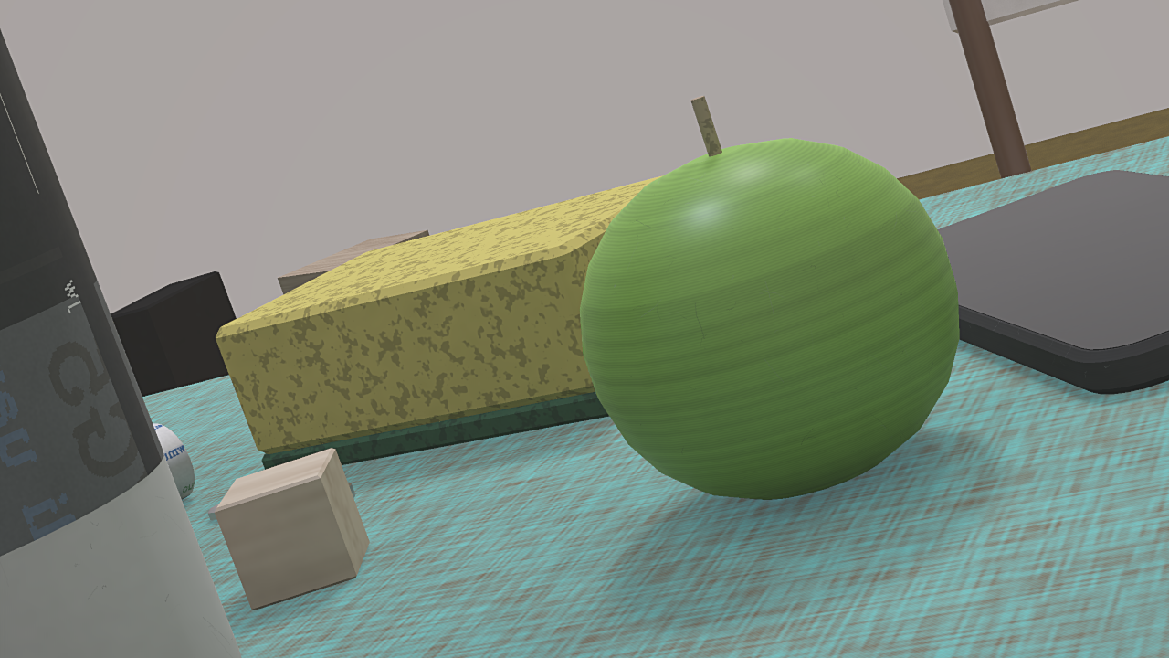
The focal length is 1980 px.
The actual distance between the sponge located at column 427, row 340 and the spot at pixel column 104, row 344 is close to 13 cm.
The real-world distance between the phone located at column 1071, row 281 and the block located at column 293, row 529 is approximately 16 cm.
Measured from the camera, the spot at pixel column 131, row 491 is 33 cm away.
Relative to the camera, the sponge located at column 427, row 340 sits at a depth of 46 cm.
